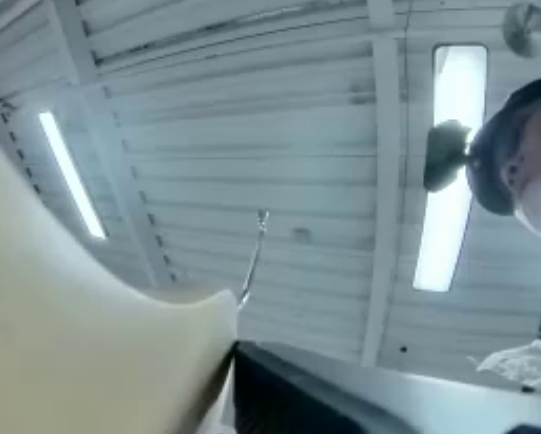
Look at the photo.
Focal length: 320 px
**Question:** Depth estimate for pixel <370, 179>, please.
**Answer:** 1.91 m

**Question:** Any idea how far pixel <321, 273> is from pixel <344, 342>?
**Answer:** 0.87 m

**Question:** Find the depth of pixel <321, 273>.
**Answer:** 2.48 m

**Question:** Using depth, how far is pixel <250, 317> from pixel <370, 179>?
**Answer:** 1.89 m

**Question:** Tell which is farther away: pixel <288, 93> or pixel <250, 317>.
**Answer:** Pixel <250, 317>

